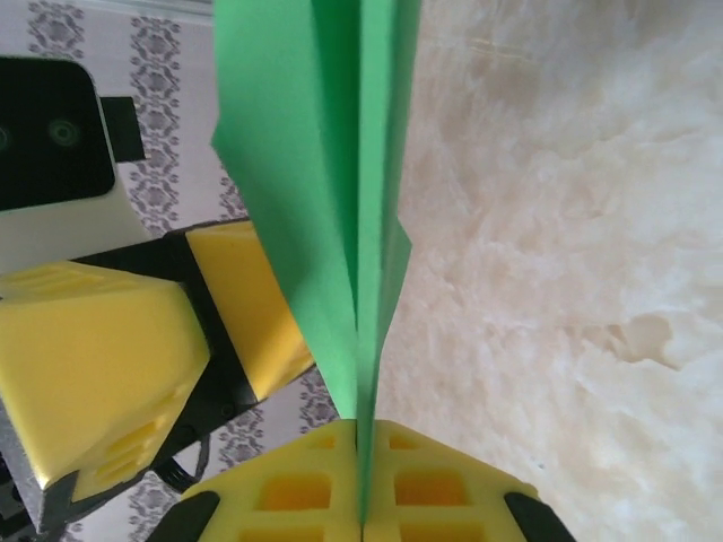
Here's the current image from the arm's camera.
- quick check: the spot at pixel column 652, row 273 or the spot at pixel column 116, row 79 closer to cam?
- the spot at pixel column 652, row 273
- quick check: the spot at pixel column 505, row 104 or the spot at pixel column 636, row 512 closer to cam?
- the spot at pixel column 636, row 512
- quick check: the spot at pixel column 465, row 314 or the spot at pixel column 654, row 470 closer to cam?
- the spot at pixel column 654, row 470
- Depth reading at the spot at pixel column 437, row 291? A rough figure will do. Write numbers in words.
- four hundred seventy-nine millimetres
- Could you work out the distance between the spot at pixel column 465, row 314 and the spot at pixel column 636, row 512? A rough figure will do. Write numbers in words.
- two hundred eleven millimetres
